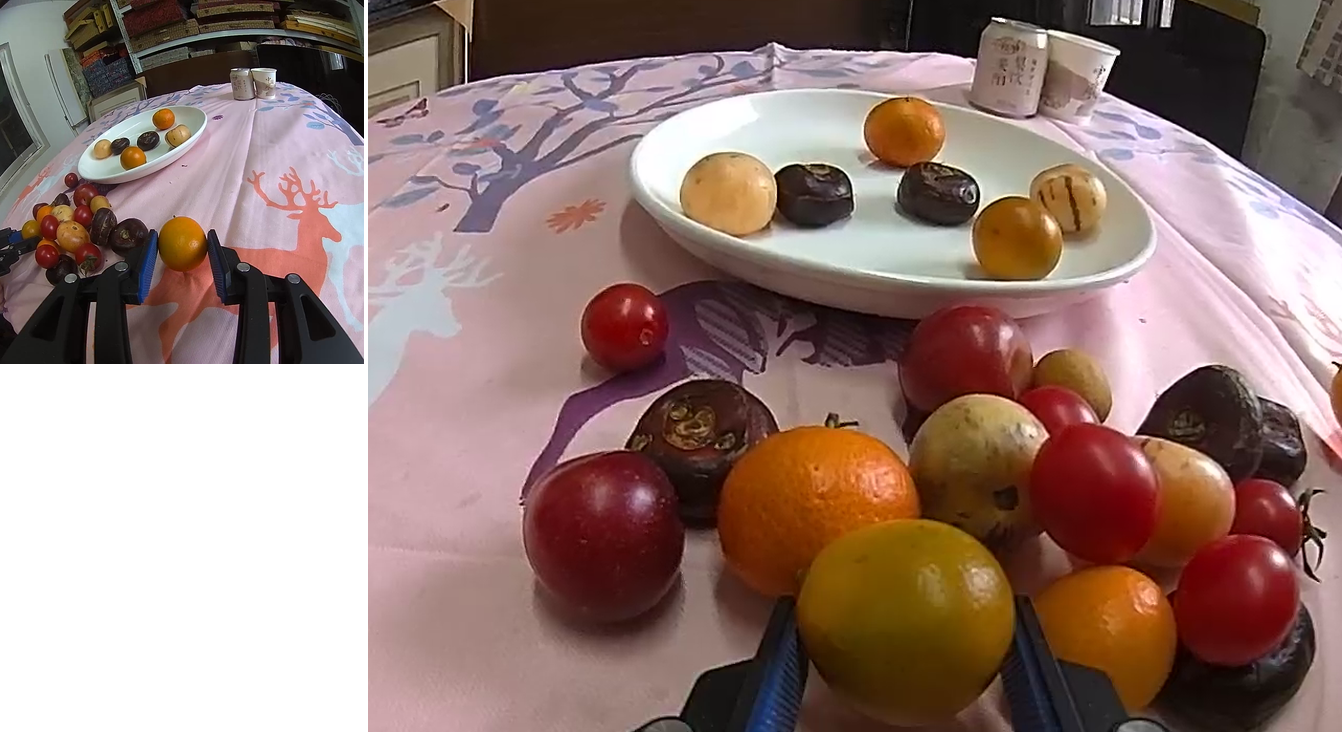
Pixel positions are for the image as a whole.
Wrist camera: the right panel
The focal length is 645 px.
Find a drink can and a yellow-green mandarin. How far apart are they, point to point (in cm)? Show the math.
Drink can: pixel (1008, 69), depth ≈ 49.8 cm
Yellow-green mandarin: pixel (907, 622), depth ≈ 10.0 cm
Gap in the image plane ≈ 38.6 cm
Depth gap = 49.8 - 10.0 = 39.8 cm
Total distance = sqrt(gap in the image plane^2 + depth gap^2) = sqrt(38.6^2 + 39.8^2) = 55.4 cm
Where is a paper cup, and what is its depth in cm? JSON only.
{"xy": [1079, 74], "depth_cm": 50.9}
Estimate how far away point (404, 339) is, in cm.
19.7
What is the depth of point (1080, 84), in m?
0.516
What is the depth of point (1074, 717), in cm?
8.1
